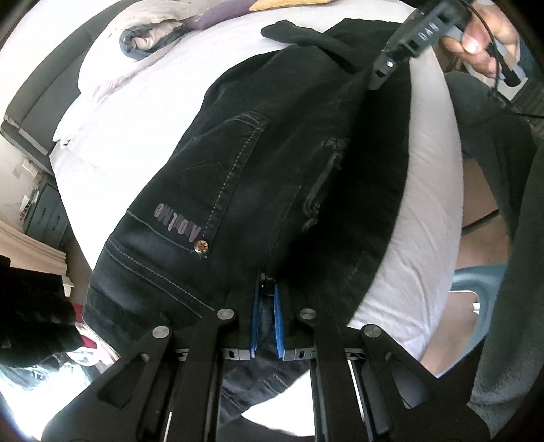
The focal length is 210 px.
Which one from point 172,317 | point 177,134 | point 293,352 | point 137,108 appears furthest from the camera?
point 137,108

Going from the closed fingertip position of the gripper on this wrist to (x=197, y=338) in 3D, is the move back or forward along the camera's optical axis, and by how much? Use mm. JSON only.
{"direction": "back", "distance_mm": 67}

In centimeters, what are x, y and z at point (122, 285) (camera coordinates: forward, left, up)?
(13.3, 11.8, -5.2)

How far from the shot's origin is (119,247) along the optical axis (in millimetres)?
144

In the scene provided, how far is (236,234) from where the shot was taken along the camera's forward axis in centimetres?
14.2

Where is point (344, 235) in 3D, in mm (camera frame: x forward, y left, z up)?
(162, -61, -12)

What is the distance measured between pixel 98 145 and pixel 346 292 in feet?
2.158

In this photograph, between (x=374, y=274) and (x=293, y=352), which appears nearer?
(x=293, y=352)

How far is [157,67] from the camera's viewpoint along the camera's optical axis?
1.943ft

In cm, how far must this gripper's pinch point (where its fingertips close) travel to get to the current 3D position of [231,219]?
4.6

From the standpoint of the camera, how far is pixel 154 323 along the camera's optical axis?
123 mm

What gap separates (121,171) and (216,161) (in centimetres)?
27.5

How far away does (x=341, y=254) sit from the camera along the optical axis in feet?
0.517

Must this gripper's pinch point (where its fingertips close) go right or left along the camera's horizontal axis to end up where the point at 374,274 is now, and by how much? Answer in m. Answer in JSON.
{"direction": "right", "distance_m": 0.085}

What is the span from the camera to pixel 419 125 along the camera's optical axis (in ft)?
0.619

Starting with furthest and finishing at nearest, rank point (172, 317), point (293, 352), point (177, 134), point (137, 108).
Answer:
1. point (137, 108)
2. point (177, 134)
3. point (172, 317)
4. point (293, 352)

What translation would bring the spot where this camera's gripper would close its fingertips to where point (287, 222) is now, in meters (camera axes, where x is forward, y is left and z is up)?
(0.005, -0.012, 0.033)

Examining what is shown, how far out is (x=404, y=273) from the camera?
0.479 ft

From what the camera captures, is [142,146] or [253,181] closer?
[253,181]

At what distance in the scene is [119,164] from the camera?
1.058 ft

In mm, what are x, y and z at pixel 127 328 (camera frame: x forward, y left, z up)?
(118, 108, -83)

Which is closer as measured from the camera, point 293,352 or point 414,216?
point 293,352

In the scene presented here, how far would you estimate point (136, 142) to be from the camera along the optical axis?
13.08 inches

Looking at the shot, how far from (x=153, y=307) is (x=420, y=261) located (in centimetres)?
21.8

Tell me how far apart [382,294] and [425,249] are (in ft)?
0.189

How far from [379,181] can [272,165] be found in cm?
10.2

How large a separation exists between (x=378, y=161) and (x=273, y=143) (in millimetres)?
104
